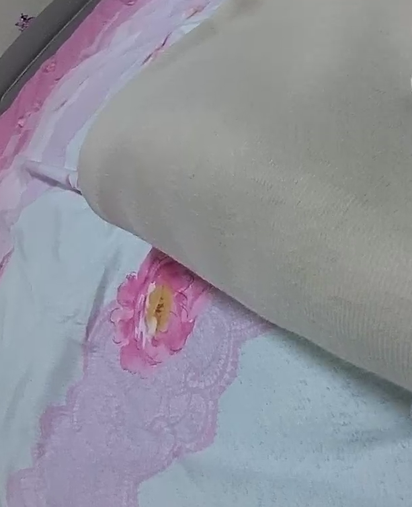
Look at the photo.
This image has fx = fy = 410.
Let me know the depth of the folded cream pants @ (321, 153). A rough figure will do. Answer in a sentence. The estimated depth of the folded cream pants @ (321, 153) from the camera is 0.11 m.
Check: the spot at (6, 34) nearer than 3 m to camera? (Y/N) Y
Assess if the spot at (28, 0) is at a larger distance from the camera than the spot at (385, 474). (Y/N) Y
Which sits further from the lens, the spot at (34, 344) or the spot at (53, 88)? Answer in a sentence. Of the two, the spot at (53, 88) and the spot at (34, 344), the farther is the spot at (53, 88).
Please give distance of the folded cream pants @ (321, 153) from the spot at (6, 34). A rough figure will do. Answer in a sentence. The direct distance between the folded cream pants @ (321, 153) and the spot at (6, 34) works out to 2.35 m.
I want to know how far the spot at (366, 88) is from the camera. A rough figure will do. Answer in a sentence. The picture puts the spot at (366, 88) at a depth of 0.12 m.
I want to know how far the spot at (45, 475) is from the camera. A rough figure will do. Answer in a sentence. From the viewpoint of this photo, the spot at (45, 475) is 0.21 m away.
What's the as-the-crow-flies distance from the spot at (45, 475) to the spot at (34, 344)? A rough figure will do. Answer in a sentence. The segment joining the spot at (45, 475) and the spot at (34, 344) has a length of 0.10 m.
